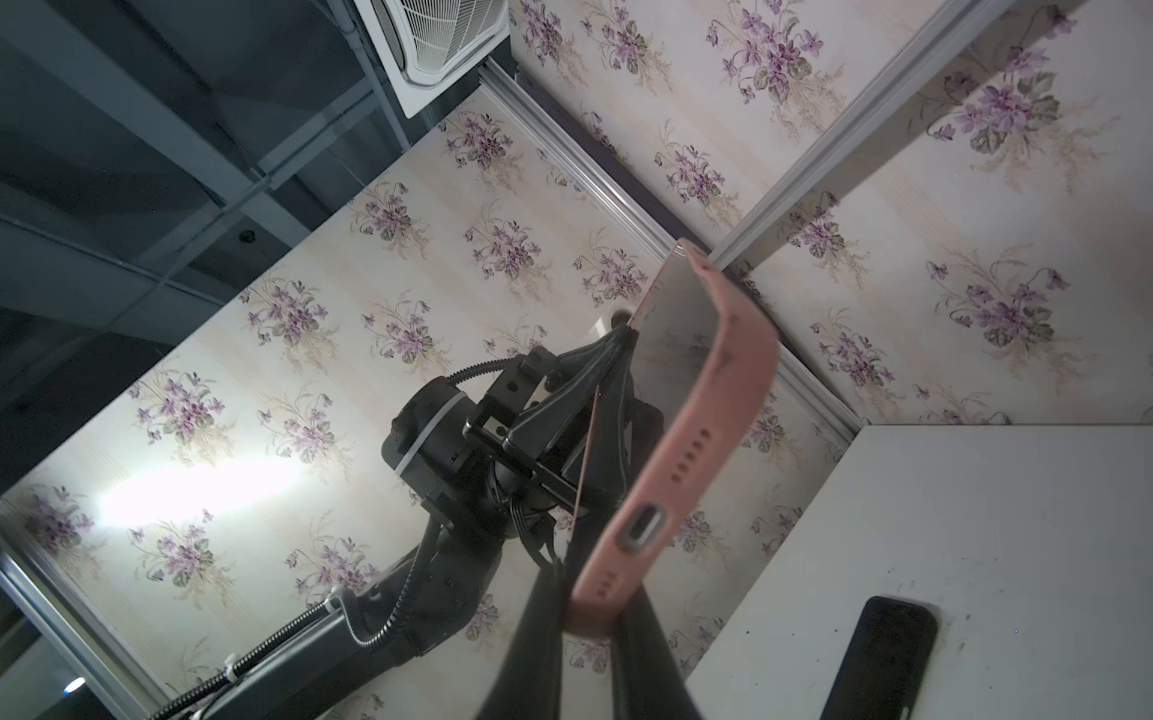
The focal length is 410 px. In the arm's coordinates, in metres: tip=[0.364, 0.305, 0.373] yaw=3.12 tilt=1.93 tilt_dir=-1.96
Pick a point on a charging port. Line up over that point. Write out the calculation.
Charging port: pixel (643, 527)
Where the gripper would land: below the image
Offset right in the image ≈ 0.023 m
Offset up in the image ≈ -0.024 m, ignoring height (the point only appears above the landing spot because of the viewpoint)
Image right, in the arm's axes = (cos(yaw), sin(yaw)) = (cos(3.12), sin(3.12)) = (-1.000, 0.022)
Image up, in the arm's axes = (-sin(yaw), cos(yaw)) = (-0.022, -1.000)
Move = offset right · image right + offset up · image up = 0.023 · (-1.000, 0.022) + (-0.024) · (-0.022, -1.000) = (-0.022, 0.025) m
Target = tip + move = (0.364, 0.305) + (-0.022, 0.025) = (0.342, 0.330) m
Distance to move = √((-0.022)² + 0.025²) = 0.033 m
Already lined up (within 0.02 m)? 0.033 ≥ 0.02, so no
